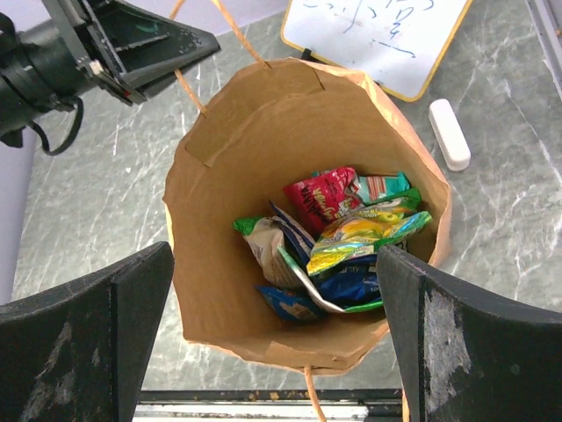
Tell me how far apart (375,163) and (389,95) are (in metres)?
0.173

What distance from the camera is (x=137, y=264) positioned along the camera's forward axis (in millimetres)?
116

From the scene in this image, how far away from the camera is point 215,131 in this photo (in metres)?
0.331

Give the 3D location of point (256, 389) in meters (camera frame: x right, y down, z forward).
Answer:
(-0.047, 0.278, 0.526)

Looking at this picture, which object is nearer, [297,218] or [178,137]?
[297,218]

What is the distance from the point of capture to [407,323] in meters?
0.115

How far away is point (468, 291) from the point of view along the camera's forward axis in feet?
0.295

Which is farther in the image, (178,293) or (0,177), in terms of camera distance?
(0,177)

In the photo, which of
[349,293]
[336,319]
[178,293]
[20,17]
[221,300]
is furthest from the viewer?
[20,17]

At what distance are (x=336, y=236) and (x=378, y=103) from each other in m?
0.180

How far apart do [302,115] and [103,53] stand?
193 mm

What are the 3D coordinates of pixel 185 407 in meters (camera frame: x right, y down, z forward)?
(-0.166, 0.325, 0.559)

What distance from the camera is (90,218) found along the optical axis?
74.8 cm

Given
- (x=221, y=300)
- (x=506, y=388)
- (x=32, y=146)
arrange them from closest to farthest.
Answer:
(x=506, y=388) → (x=221, y=300) → (x=32, y=146)

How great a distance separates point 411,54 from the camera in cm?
51.5

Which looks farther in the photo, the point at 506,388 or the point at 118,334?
the point at 118,334

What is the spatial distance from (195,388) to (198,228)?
0.352 meters

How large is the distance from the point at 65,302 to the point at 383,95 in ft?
0.825

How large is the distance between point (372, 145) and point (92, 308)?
37.6 cm

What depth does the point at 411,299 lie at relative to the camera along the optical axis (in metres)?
0.112

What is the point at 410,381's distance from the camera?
111 mm

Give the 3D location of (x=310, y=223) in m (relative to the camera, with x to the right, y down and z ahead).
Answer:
(0.032, 0.021, 0.485)

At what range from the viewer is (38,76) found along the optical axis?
0.860ft
